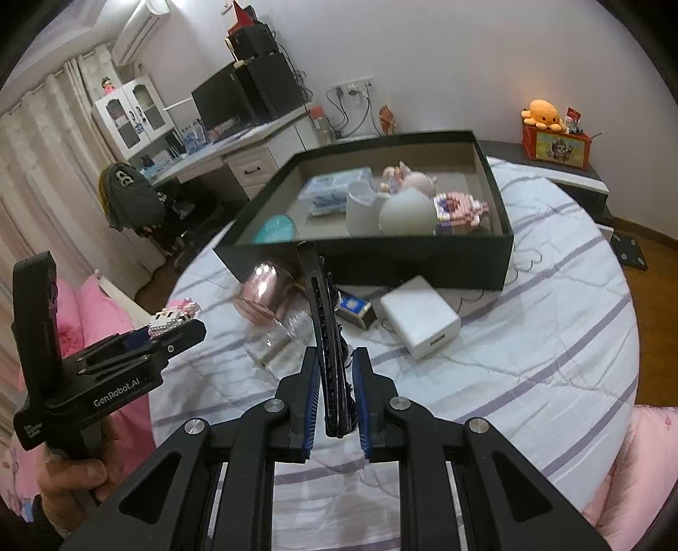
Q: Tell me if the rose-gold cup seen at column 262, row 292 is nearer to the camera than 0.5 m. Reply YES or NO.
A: YES
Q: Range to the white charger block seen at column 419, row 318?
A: About 0.167 m
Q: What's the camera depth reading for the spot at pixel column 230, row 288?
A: About 0.291 m
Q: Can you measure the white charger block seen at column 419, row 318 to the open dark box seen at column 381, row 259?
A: About 0.056 m
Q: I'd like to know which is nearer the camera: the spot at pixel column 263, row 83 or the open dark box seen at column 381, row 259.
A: The open dark box seen at column 381, row 259
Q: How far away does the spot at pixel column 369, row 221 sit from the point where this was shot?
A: About 0.228 m
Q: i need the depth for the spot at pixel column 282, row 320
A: About 0.220 m
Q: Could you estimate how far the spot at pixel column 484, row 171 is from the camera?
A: About 0.220 m
